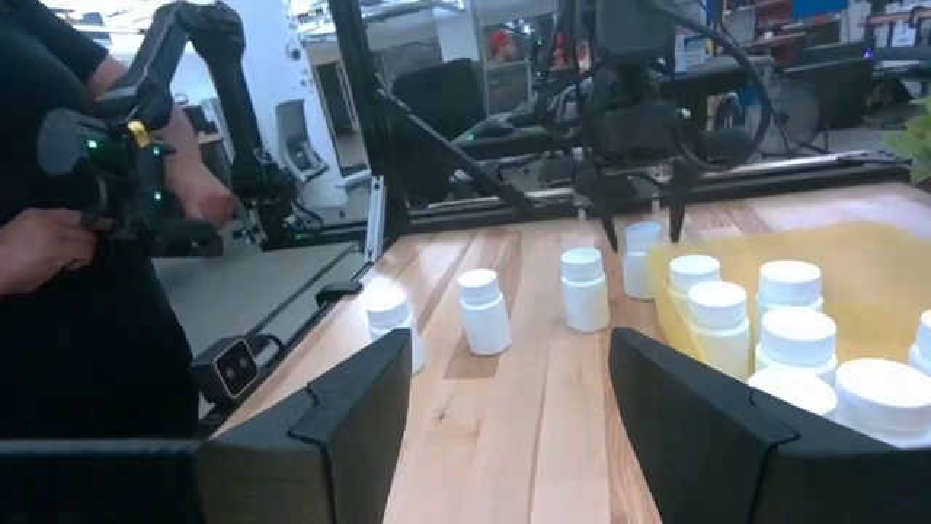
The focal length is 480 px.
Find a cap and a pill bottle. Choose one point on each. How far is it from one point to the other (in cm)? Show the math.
Cap: pixel (796, 328), depth ≈ 26.6 cm
Pill bottle: pixel (719, 325), depth ≈ 31.1 cm
Difference across the image ≈ 2.0 cm
Depth difference = 31.1 − 26.6 = 4.5 cm
Straight-line distance = √(difference across the image² + depth difference²) = √(2.0² + 4.5²) = 4.9 cm
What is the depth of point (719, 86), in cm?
111.2
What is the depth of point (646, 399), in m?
0.09
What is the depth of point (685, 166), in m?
0.41
